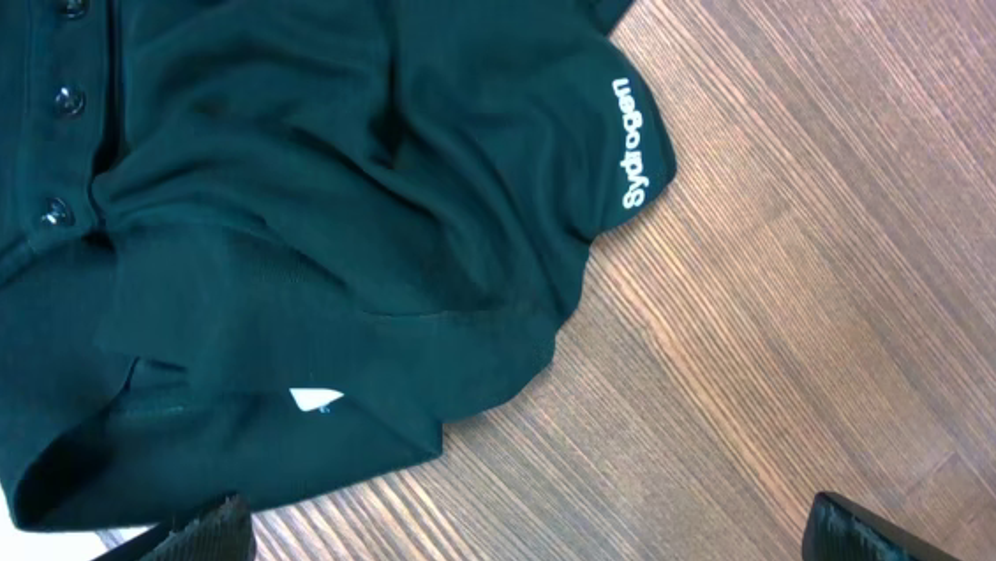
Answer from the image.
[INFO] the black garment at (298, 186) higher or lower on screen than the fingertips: higher
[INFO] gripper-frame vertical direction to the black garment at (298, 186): up
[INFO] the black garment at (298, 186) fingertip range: 15 cm
